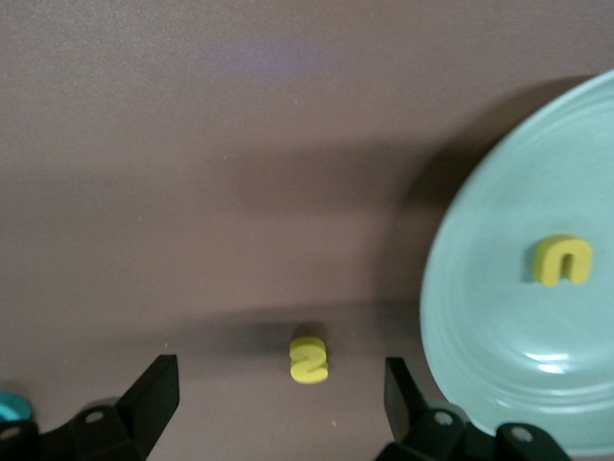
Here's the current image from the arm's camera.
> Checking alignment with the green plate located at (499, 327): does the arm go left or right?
right
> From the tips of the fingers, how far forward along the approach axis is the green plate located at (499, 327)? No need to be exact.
about 3 cm
